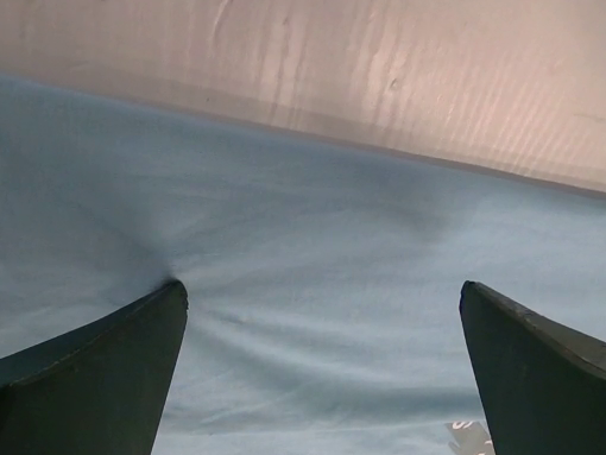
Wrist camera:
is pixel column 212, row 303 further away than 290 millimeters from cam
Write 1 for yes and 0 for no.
0
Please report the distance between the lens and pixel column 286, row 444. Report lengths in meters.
Maybe 0.217 meters.
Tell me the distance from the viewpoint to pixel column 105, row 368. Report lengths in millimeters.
I'd estimate 97 millimeters.
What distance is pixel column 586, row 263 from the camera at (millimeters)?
Looks like 195 millimeters.
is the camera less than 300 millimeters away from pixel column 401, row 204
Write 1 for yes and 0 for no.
1
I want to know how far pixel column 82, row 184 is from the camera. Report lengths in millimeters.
Approximately 129 millimeters.
